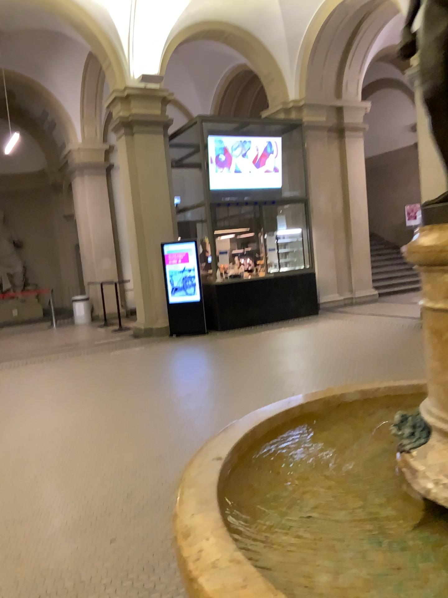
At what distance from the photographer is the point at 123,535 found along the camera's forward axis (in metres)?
2.68

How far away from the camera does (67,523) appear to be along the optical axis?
285 centimetres

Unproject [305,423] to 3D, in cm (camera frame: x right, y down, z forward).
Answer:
(36, 56, 214)

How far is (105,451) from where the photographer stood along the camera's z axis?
388 centimetres

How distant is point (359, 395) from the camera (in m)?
2.35

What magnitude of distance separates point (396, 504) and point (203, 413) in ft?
10.4

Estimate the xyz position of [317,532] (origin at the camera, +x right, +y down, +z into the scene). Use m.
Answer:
(0.27, 0.68, 1.40)

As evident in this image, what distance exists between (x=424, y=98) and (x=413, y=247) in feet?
1.28

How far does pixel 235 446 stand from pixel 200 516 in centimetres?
55

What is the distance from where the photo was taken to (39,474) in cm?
355

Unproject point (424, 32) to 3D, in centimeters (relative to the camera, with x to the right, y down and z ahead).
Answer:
(52, -66, 127)

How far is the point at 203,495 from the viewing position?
1392mm

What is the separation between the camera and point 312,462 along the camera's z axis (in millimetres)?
1807

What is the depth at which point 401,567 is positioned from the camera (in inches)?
48.8

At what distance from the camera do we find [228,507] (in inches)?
59.3
